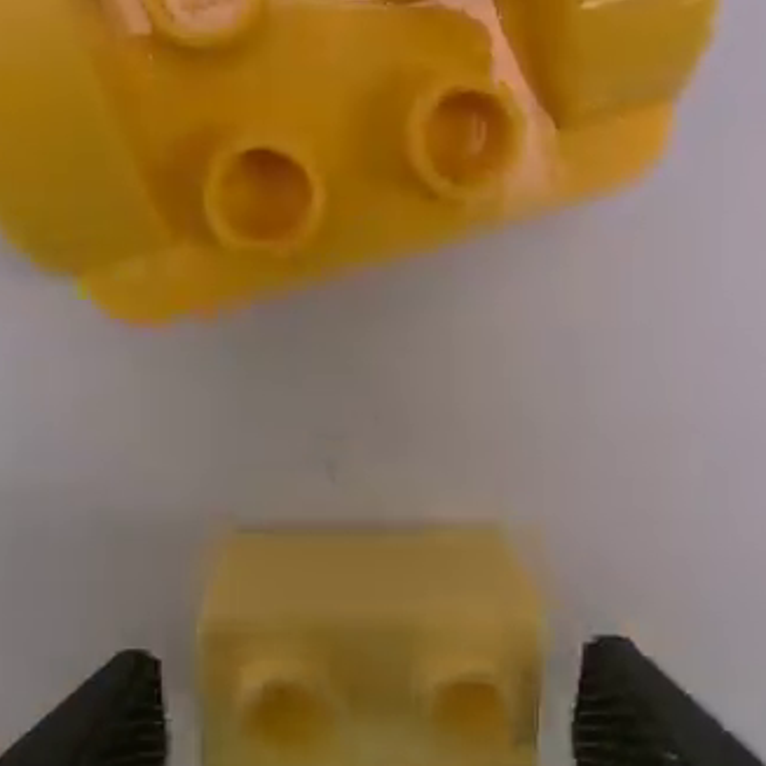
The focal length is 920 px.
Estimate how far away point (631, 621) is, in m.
0.111
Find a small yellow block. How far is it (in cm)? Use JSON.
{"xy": [368, 603], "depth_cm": 8.6}
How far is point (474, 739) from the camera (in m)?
0.084
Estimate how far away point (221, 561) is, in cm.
9.5
